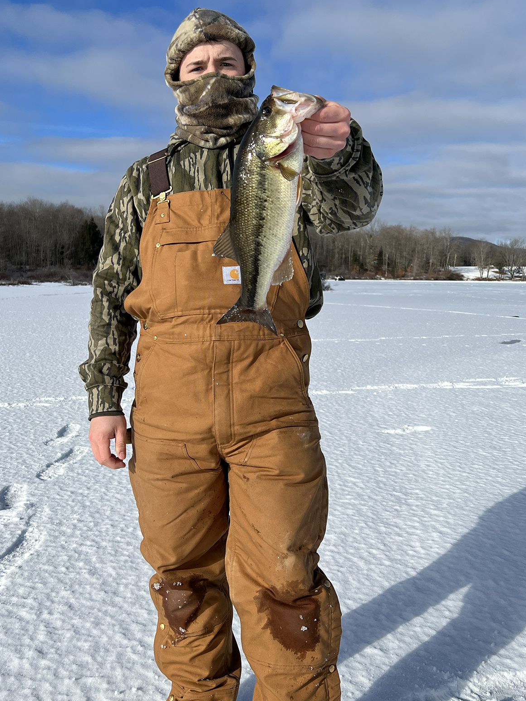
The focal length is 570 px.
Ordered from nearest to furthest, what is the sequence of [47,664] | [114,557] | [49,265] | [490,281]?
[47,664], [114,557], [490,281], [49,265]

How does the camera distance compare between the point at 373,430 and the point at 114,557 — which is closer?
the point at 114,557

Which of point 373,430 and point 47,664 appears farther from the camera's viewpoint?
point 373,430

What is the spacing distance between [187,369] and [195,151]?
29.4 inches

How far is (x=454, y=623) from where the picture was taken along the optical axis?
2375mm

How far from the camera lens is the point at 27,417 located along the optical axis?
5.05 meters

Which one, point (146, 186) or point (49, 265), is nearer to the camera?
point (146, 186)

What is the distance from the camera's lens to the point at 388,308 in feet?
60.2

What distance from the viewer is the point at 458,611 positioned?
2.45 metres

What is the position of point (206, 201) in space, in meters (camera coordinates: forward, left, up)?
(1.77, 0.18, 0.47)

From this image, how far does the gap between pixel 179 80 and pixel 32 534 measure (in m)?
2.31

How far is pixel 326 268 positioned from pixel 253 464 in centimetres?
7516

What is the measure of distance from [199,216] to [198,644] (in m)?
1.36

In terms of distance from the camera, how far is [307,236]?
74.5 inches

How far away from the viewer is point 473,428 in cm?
494

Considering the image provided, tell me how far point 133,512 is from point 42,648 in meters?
1.16

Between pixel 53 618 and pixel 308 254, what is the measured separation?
1757 millimetres

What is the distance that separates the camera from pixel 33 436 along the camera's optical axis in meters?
4.51

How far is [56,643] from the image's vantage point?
7.06 feet

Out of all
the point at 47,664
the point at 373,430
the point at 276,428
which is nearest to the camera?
the point at 276,428

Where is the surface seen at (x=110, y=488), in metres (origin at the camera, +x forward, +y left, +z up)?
(3.58, 0.96, -0.87)

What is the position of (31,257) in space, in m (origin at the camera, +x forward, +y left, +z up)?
(71.93, 29.75, 11.96)

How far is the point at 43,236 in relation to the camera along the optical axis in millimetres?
75392
